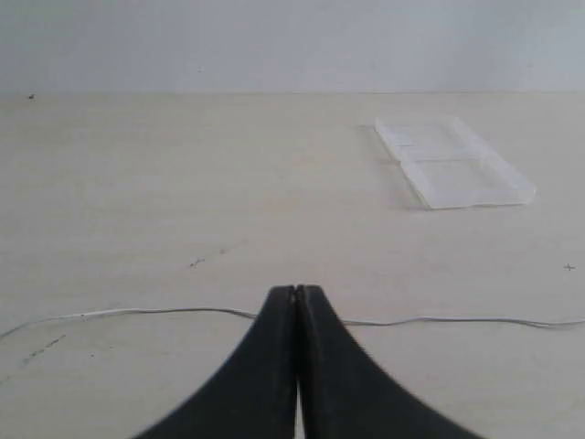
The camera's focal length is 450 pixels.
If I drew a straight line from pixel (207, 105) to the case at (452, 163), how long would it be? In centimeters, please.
34 cm
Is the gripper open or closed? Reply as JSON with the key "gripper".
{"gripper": "closed"}
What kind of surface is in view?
A pale, light-brown flat surface
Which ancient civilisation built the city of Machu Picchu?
Machu Picchu was built by the Inca in the fifteenth century.
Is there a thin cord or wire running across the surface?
Yes, there is.
